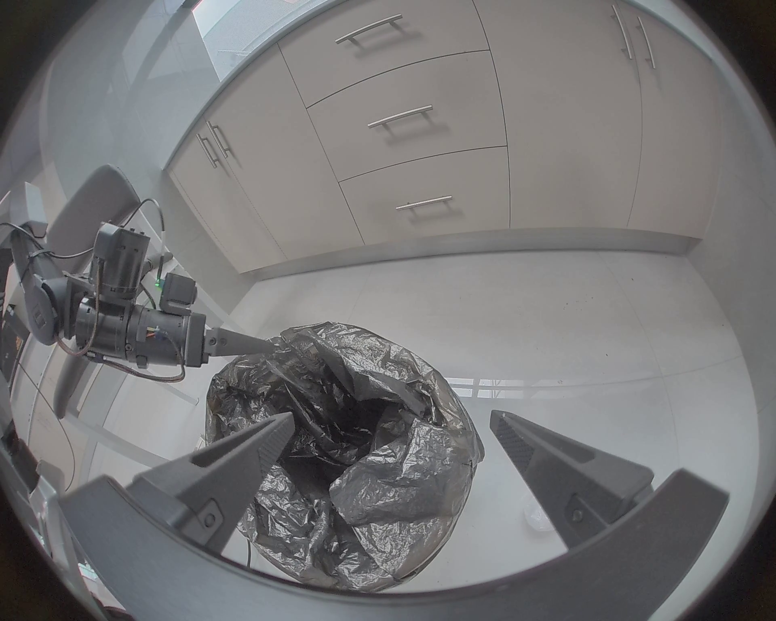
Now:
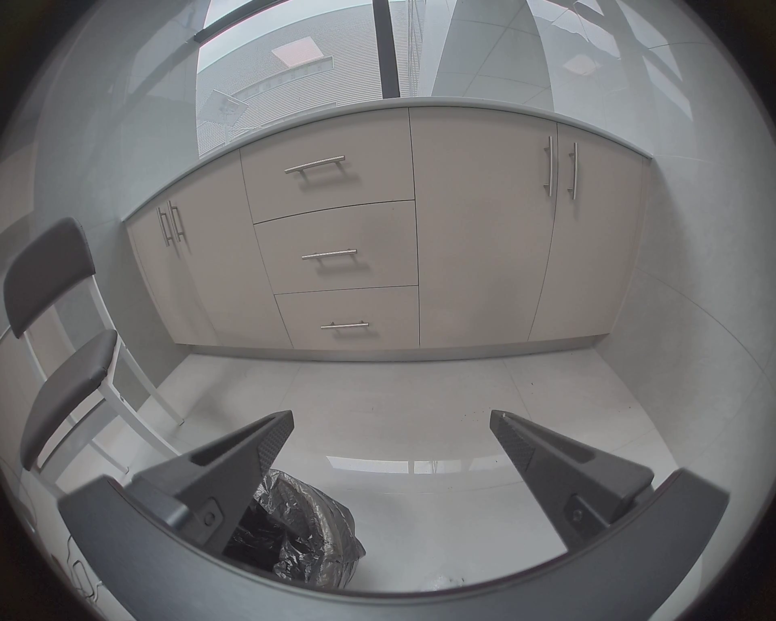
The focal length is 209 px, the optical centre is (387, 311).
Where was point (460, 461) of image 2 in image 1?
[567, 352]
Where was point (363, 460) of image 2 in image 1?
[456, 351]
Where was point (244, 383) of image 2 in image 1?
[314, 293]
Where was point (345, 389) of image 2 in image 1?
[425, 282]
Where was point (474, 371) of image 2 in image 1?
[569, 261]
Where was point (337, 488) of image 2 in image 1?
hidden
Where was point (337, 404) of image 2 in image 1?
[418, 296]
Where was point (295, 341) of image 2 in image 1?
[366, 235]
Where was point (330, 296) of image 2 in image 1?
[404, 170]
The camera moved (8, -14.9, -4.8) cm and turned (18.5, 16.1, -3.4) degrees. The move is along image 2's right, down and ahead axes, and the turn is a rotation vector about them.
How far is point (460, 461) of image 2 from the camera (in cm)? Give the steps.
Match in image 1: (567, 352)
Lens distortion: too large to triangulate
Depth ≈ 44.3 cm
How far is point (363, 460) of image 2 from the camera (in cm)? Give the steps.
Match in image 1: (456, 351)
Lens distortion: too large to triangulate
Depth ≈ 47.1 cm
